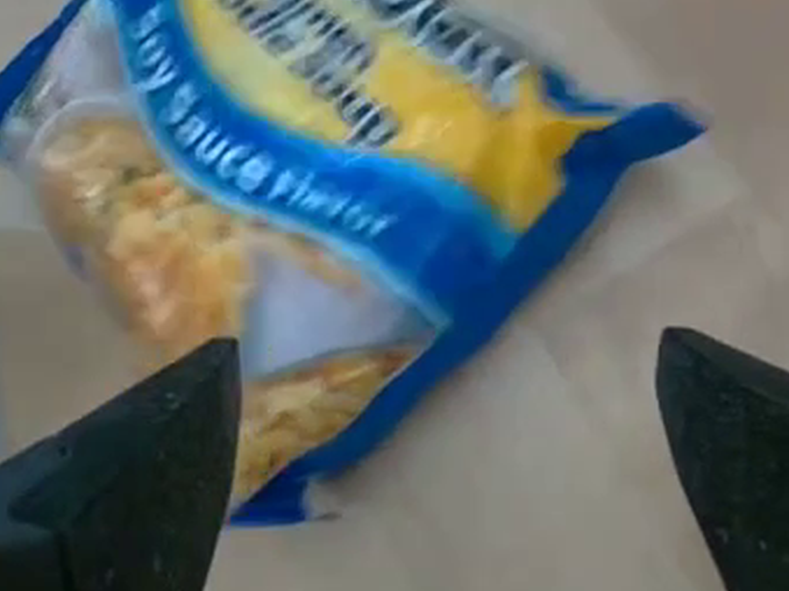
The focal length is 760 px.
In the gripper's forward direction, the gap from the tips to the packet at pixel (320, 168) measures 0.04 m.
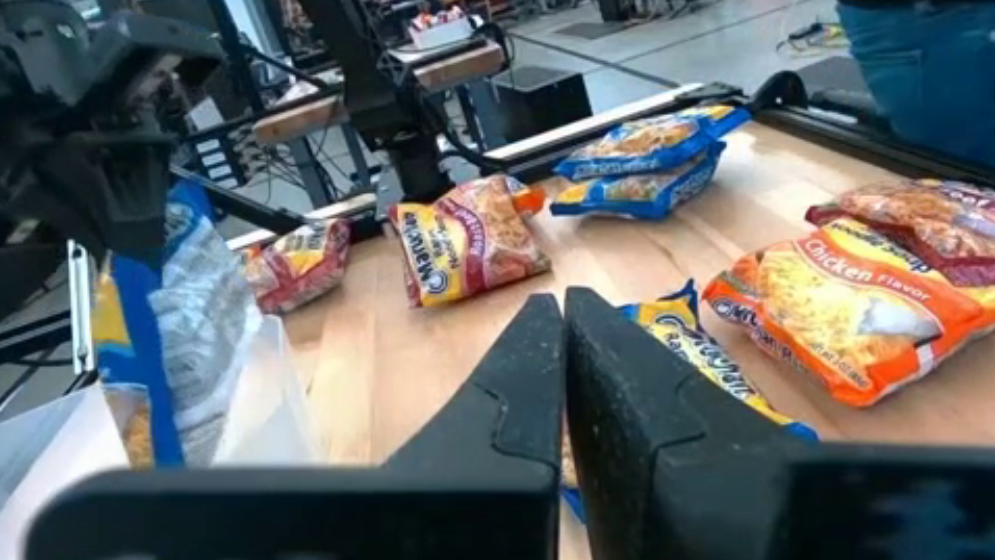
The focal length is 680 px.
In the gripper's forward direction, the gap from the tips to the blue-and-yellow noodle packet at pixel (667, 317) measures 0.24 m.
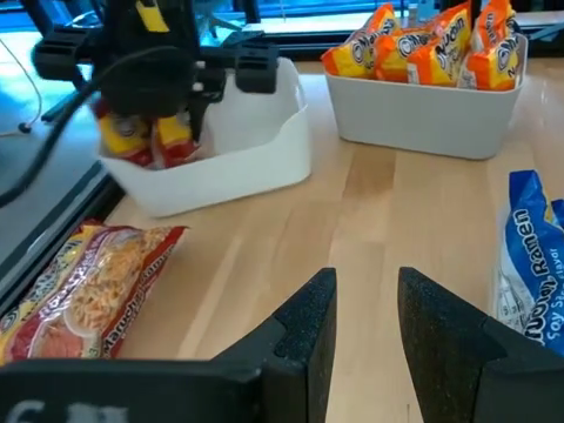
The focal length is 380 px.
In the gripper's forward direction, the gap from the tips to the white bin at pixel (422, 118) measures 0.29 m.
